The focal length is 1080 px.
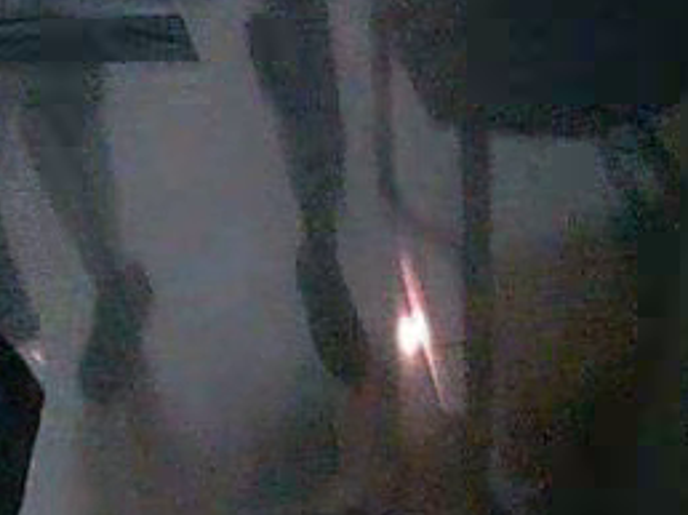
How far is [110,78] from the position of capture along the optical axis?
1.146 feet

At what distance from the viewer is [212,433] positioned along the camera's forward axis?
19.25 inches

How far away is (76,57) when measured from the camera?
0.343 metres

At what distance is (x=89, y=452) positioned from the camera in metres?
0.500

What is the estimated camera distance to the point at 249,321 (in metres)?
0.435

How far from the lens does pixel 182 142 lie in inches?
14.50

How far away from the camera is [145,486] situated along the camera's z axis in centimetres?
51.8

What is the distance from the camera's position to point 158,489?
52.0cm

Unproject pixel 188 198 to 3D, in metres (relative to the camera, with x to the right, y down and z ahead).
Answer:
(-0.057, -0.021, 0.386)

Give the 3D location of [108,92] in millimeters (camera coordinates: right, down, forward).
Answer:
(-78, -54, 353)

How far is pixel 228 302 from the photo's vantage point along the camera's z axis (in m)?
0.428
